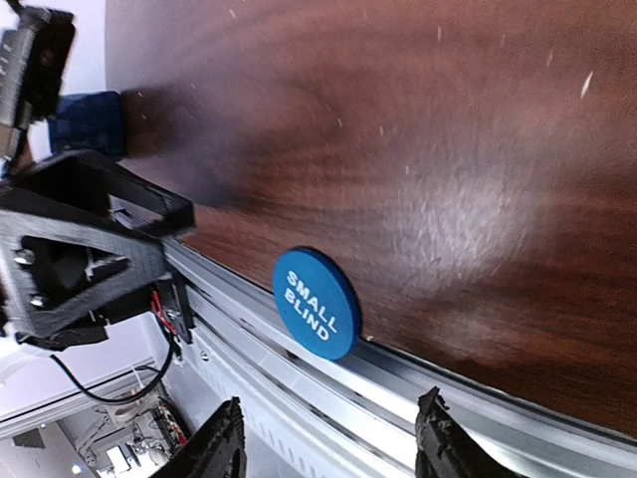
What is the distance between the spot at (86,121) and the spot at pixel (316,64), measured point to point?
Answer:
Close to 11.5 inches.
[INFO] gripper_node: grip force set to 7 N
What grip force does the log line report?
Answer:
7 N
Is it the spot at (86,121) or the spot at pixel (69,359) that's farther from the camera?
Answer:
It's the spot at pixel (69,359).
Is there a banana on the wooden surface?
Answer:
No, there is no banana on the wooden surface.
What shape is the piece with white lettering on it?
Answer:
It is a flat, round disc.
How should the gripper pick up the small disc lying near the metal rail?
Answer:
Gently, by its edges
